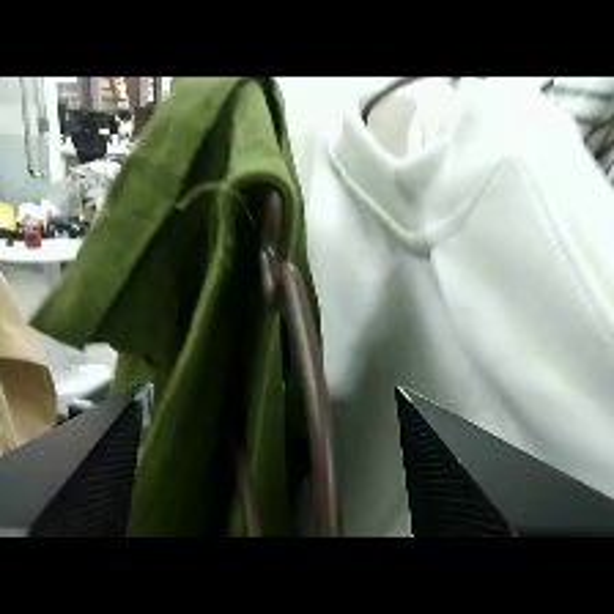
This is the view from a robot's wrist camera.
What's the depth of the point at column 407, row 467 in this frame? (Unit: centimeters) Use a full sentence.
The depth of the point at column 407, row 467 is 14.0 cm.
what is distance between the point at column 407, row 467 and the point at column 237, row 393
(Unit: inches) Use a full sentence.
The Euclidean distance from the point at column 407, row 467 to the point at column 237, row 393 measures 2.4 in.
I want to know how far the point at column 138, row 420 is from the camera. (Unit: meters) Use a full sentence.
The distance from the camera to the point at column 138, row 420 is 0.147 m.
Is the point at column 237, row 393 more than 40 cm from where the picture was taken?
No
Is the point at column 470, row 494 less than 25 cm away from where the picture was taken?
Yes
